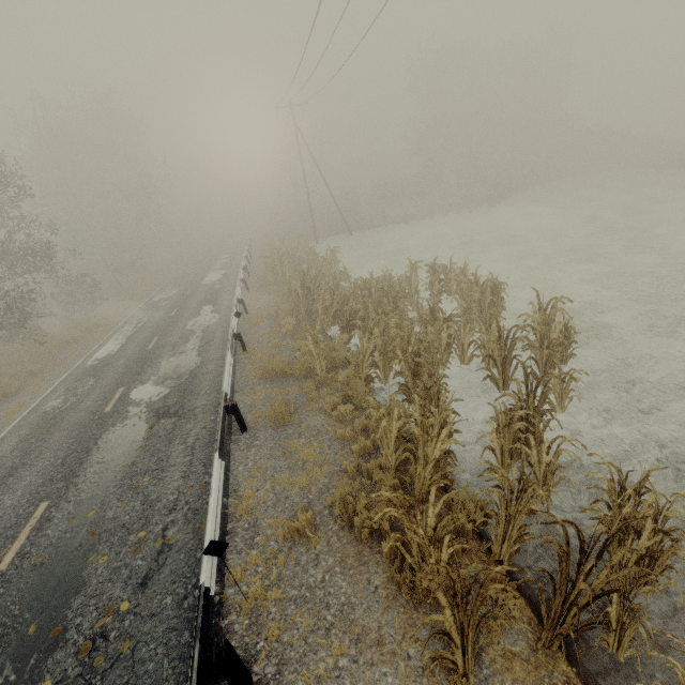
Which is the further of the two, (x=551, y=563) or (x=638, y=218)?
(x=638, y=218)

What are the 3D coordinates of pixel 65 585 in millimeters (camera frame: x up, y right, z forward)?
(-3816, -4336, 5367)

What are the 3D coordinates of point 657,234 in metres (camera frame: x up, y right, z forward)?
(4.95, 14.50, 15.76)

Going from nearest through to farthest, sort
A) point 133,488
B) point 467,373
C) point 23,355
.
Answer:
point 133,488 → point 467,373 → point 23,355

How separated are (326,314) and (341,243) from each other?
71.8 feet

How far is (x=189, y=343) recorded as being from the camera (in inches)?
576

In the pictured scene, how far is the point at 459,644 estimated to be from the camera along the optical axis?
3.39 metres

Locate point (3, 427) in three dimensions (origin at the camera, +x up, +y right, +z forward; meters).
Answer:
(-2.92, -11.61, 11.73)

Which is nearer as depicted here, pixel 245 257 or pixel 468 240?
pixel 468 240

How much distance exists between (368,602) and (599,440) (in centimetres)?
508

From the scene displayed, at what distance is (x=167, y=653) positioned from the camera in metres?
4.29

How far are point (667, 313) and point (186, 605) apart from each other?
13.4 meters

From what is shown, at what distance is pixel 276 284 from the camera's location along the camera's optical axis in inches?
854

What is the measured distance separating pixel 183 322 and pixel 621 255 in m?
20.5

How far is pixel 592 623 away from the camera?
11.6 ft

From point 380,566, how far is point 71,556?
17.4 ft

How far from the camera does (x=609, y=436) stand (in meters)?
6.41

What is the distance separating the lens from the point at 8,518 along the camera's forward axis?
23.2 feet

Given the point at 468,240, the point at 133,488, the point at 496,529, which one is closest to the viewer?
the point at 496,529

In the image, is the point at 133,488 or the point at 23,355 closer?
the point at 133,488
